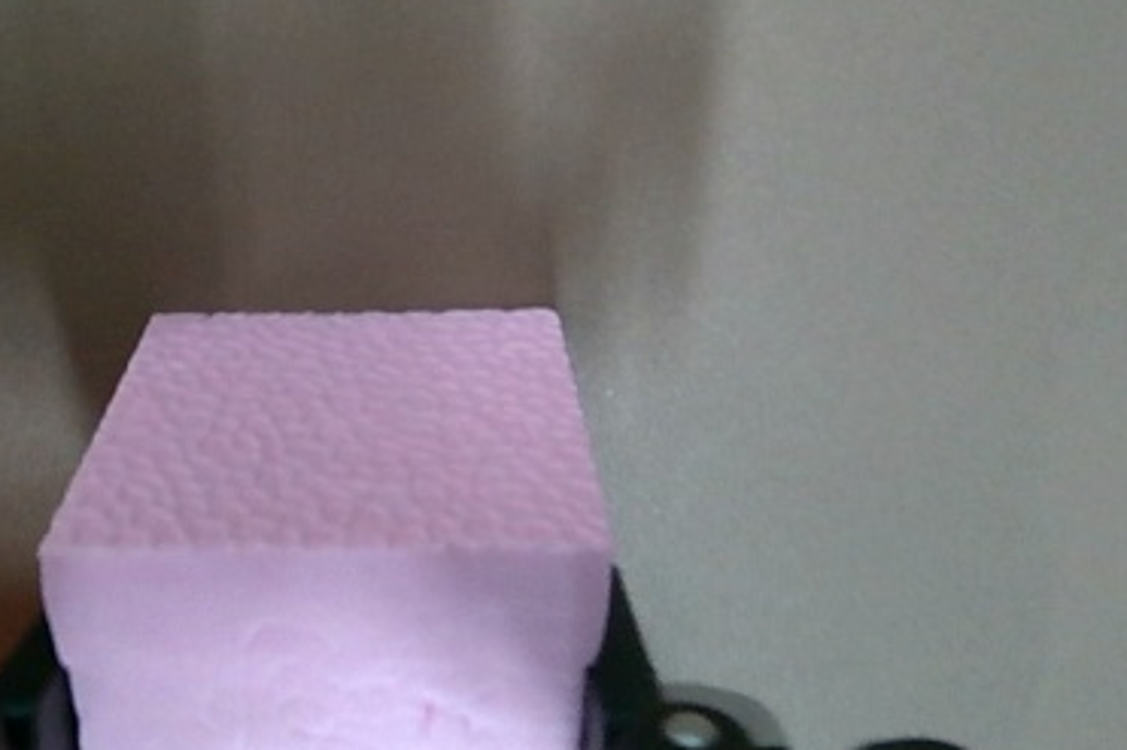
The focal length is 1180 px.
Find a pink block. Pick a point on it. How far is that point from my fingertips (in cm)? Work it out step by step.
Where the fingertips would meet: pixel (342, 661), depth: about 16.4 cm
Pink block: pixel (329, 538), depth: about 12.2 cm
Forward = object depth - fingertip depth = 12.2 - 16.4 = -4.2 cm
Right of the fingertips: about 0.1 cm
Down from the fingertips: about -2.9 cm
Total distance = sqrt(forward^2 + right^2 + down^2) = sqrt((-4.2)^2 + 0.1^2 + (-2.9)^2) = 5.1 cm
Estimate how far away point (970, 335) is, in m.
0.179
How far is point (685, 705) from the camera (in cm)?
11.8
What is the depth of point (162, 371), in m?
0.155
